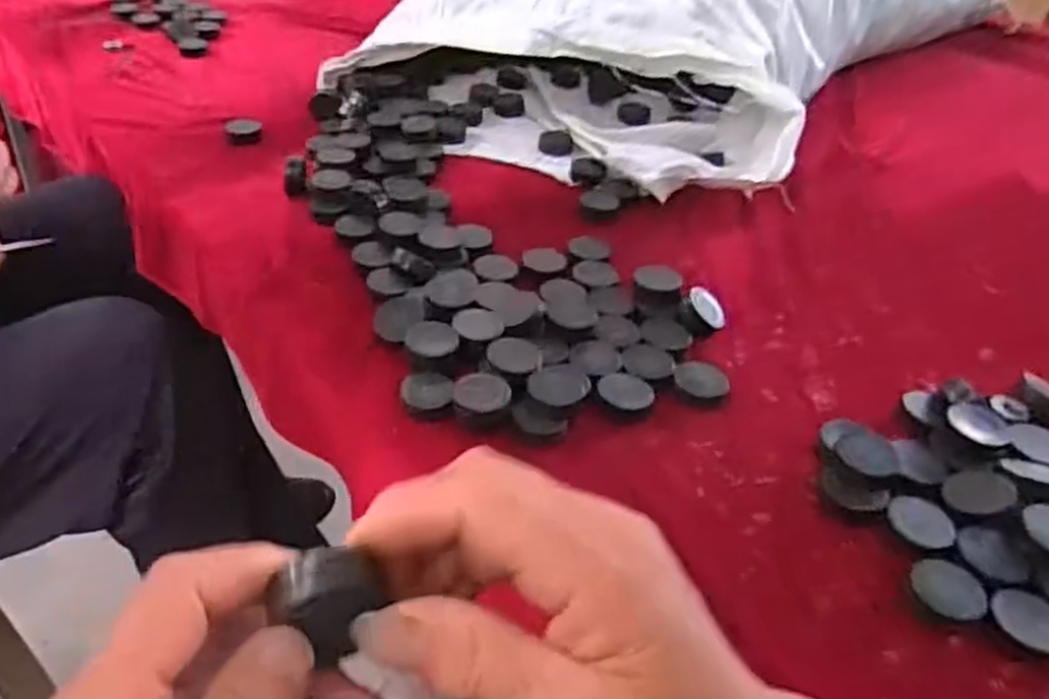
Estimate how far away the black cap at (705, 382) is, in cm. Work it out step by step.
Edges: (673, 381), (729, 381)
Real size ≈ 3.5 cm
Size in the image = 729 - 673 = 56 px
Focal length ≈ 820 px
Distance = focal length * real size / size in the image = 820 * 3.5 / 56 = 51.2 cm
